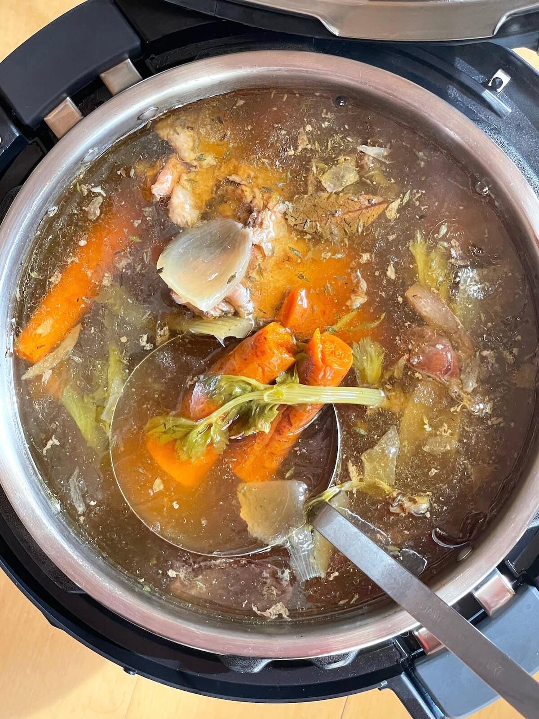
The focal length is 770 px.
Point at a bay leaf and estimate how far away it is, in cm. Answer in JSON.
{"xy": [334, 214], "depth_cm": 33.2}
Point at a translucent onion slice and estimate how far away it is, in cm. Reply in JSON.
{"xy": [206, 262], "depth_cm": 32.5}
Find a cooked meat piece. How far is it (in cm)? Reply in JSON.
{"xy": [236, 584], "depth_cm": 33.8}
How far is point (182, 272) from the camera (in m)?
0.325
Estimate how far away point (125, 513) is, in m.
0.341
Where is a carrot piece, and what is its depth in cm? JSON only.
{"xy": [196, 406], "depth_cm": 33.2}
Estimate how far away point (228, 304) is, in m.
0.336
